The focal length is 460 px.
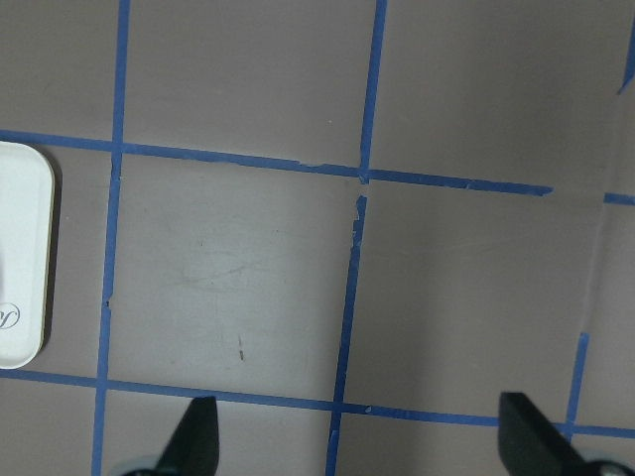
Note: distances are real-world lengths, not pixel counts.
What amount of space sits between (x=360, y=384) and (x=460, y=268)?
0.511 feet

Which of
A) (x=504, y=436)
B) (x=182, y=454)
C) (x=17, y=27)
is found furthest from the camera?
(x=17, y=27)

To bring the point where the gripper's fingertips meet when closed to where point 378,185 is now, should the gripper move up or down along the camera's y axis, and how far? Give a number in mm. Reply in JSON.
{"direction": "up", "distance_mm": 111}

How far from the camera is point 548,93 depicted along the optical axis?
444 millimetres

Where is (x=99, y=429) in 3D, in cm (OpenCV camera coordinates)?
(-22.9, 19.7, 47.6)

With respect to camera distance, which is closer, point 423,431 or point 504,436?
point 504,436

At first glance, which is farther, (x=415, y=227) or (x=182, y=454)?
(x=415, y=227)

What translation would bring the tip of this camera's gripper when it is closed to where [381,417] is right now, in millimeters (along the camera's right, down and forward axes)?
(51, 127, 315)

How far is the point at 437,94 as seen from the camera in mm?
444

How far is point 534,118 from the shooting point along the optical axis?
1.463 ft

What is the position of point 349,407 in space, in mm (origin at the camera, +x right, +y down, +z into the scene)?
(30, 172, 474)

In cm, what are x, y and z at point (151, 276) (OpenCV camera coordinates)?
(-16.9, 3.6, 46.0)

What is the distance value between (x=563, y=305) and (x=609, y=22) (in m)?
0.278

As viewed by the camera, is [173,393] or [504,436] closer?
[504,436]

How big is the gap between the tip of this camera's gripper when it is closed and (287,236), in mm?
306

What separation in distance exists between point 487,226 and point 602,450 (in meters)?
0.269

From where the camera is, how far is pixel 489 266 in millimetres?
460

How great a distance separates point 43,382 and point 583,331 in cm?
55.5

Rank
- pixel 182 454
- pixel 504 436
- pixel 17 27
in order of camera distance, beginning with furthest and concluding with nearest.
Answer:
pixel 17 27
pixel 504 436
pixel 182 454

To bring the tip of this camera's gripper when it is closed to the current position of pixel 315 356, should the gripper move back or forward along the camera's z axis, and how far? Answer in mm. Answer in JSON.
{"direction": "forward", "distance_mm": 308}

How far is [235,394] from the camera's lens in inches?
18.59

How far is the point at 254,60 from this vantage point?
0.440 m

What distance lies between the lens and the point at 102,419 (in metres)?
0.475

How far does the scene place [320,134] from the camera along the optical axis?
44.7 cm

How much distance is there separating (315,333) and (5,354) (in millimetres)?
314

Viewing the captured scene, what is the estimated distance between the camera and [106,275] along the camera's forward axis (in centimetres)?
46.0

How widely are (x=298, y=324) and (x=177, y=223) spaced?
0.516ft
